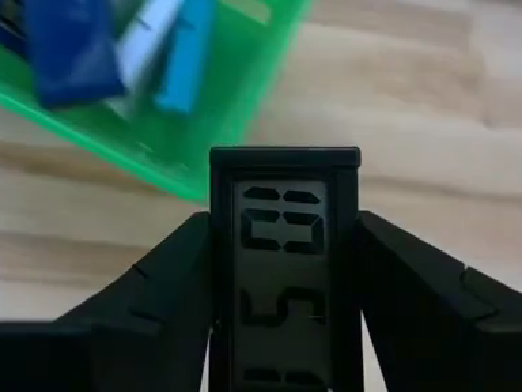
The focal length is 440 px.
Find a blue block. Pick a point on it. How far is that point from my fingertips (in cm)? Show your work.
Where the fingertips would meet: pixel (288, 228), depth ≈ 11.0 cm
Blue block: pixel (176, 98), depth ≈ 19.4 cm
Ahead = object depth − fingertip depth = 19.4 − 11.0 = 8.4 cm
Right of the fingertips ≈ -4.1 cm
Down from the fingertips ≈ -4.2 cm
Distance = √(ahead² + right² + down²) = √(8.4² + (-4.1)² + (-4.2)²) = 10.2 cm
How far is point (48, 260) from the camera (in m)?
0.22
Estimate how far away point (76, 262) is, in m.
0.22
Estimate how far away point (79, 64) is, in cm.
17.9
